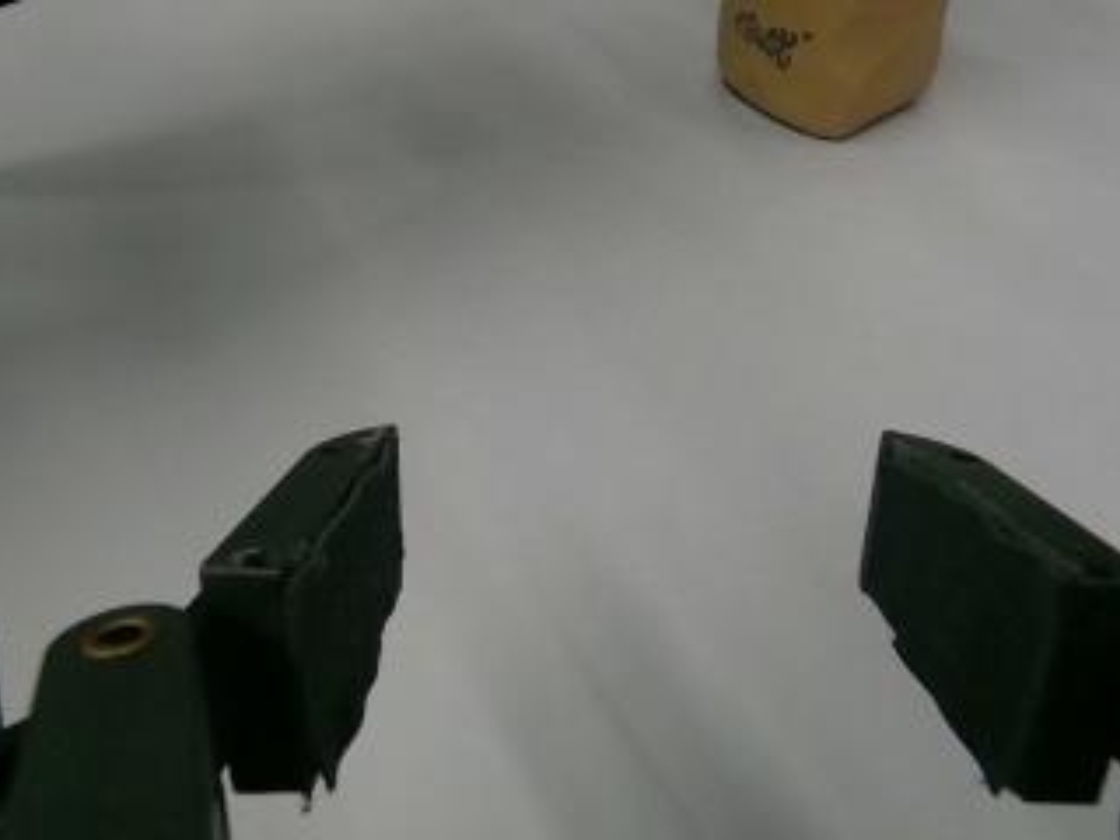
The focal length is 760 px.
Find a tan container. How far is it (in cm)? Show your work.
Position in the image: (824, 61)
Endpoints: (722, 70), (932, 70)
Span in pixels = 932 - 722 = 210 px
Actual span ≈ 7.7 cm
Distance = focal length × actual span / span in pixels = 760 × 7.7 / 210 = 27.9 cm
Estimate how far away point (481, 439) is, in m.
0.22
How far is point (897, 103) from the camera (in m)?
0.28
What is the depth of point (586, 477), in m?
0.21
